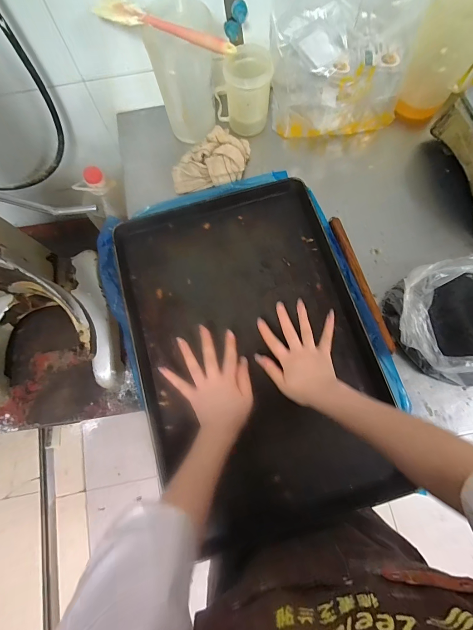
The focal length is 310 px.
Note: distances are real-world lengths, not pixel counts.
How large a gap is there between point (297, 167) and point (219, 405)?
21.71 inches

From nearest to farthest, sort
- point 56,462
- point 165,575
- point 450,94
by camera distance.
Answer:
point 165,575, point 450,94, point 56,462

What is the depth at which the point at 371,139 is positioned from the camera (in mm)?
711

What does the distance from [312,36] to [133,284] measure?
0.572 m

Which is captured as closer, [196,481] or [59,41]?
[196,481]

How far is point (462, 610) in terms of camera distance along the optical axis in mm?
205

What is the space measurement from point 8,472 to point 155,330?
118.3cm

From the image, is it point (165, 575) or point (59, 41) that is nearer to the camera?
point (165, 575)

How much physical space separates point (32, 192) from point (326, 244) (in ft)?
2.796

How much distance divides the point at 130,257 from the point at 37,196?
523mm

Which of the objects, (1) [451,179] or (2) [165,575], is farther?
(1) [451,179]

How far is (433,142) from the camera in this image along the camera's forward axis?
0.675 metres

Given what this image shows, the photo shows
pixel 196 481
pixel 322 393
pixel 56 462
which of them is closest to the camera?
pixel 196 481

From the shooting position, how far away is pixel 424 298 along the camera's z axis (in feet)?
1.766

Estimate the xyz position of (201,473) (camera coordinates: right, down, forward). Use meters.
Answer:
(-0.047, 0.215, 0.417)

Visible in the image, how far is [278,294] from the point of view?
1.960 feet

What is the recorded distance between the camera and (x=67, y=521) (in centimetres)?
122.3

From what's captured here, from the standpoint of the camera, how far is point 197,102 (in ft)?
2.052

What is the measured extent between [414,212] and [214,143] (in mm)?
453

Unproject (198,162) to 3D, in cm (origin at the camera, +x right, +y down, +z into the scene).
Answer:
(-8.4, -33.7, 67.7)

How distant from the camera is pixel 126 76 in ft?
2.215

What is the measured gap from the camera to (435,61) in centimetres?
59.0

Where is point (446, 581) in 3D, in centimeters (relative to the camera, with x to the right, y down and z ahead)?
(16.0, 20.3, 23.4)
